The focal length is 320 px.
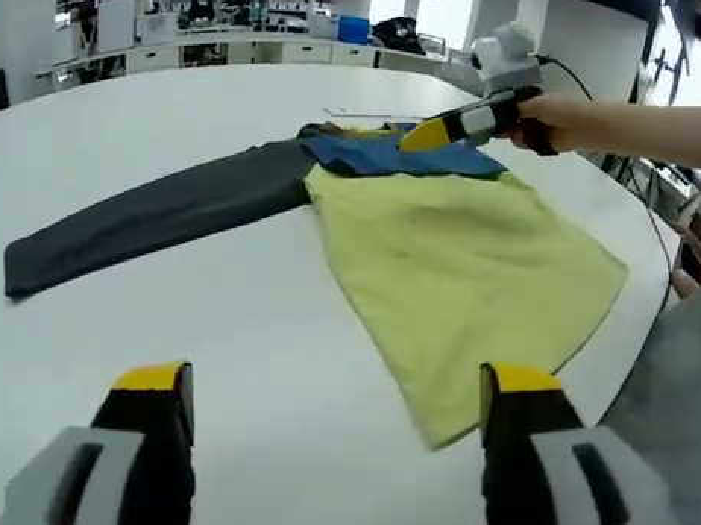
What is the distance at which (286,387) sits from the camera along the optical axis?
167 millimetres

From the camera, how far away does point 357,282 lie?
23.3cm

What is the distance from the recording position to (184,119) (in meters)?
0.433

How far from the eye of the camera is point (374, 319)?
212 mm

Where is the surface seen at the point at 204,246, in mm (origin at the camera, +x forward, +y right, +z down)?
(236, -116, -11)

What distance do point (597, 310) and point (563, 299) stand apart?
0.049 m

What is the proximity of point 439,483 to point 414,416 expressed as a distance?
0.043 meters

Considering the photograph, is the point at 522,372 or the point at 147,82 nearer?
the point at 522,372

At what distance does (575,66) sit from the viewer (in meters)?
3.177

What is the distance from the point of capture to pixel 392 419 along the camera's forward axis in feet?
0.533

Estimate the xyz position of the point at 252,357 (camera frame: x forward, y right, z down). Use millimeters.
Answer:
(177, -57, 57)

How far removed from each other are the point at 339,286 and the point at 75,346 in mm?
194

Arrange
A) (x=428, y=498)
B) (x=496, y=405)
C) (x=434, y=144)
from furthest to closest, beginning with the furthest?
(x=434, y=144)
(x=428, y=498)
(x=496, y=405)

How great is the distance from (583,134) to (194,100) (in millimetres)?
636

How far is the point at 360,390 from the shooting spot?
0.173 metres

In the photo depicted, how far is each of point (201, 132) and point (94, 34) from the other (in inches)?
81.59

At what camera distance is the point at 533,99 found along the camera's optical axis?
257 millimetres

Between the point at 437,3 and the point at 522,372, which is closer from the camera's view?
the point at 522,372

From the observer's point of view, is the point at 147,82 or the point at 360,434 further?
the point at 147,82

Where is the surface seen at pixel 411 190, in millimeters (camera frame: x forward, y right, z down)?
(347, 69, -80)

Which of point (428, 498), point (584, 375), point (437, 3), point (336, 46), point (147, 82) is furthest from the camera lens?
point (437, 3)

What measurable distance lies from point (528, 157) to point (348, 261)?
531 millimetres

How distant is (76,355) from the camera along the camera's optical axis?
14.0cm
